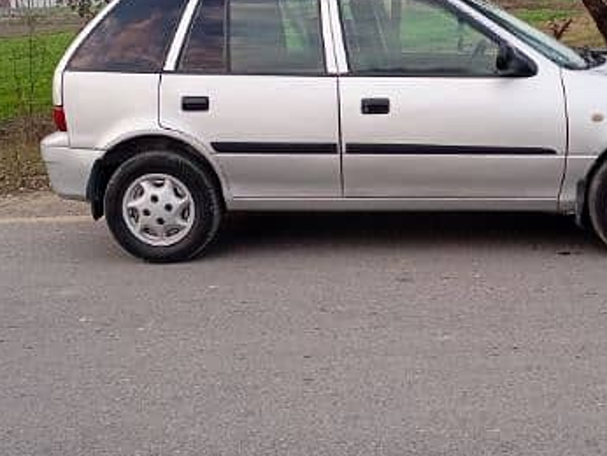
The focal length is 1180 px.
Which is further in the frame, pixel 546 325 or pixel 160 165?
pixel 160 165

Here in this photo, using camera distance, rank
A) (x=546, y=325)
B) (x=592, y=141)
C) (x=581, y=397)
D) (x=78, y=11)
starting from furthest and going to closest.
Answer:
(x=78, y=11) > (x=592, y=141) > (x=546, y=325) > (x=581, y=397)

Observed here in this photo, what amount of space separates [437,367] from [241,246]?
253 cm

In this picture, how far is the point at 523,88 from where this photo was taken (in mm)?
6470

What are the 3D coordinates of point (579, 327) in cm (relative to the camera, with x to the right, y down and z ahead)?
(126, 45, 533)

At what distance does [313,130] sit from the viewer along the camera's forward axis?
6.71 m

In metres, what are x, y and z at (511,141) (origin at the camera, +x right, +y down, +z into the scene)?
(1.15, -0.48, 6.46)

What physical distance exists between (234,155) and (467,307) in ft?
5.97

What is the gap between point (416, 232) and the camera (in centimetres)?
733

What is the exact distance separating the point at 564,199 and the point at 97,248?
2.84 m

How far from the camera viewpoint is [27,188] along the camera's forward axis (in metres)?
9.20

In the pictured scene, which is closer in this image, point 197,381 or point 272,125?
point 197,381

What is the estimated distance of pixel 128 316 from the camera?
19.4ft

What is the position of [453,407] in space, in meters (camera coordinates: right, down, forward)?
(0.57, 0.68, 4.50)

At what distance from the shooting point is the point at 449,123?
21.4 ft

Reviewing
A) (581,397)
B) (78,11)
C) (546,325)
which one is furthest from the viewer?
(78,11)

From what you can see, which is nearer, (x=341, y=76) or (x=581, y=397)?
(x=581, y=397)

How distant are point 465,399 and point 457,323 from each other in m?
0.94

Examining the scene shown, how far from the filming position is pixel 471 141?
6.51m

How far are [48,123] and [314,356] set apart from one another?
24.8 feet

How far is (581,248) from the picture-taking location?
6.72 metres

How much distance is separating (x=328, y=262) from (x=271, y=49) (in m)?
1.28

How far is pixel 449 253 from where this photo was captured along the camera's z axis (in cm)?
677
